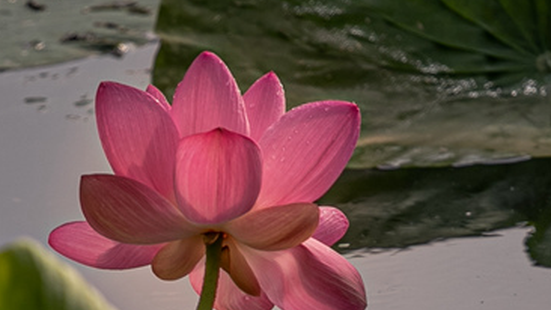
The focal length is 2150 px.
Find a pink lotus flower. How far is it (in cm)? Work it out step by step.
Pixel: (223, 194)
Edges: (100, 139), (359, 274)
Apparent span = √((359 - 100)² + (274 - 139)²) = 292 px
Actual span ≈ 18.0 cm
Depth = focal length · actual span / apparent span = 2150 · 18.0 / 292 = 132.5 cm
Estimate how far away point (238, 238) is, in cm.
136.5
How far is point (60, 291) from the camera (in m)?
0.928
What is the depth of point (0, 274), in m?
0.926
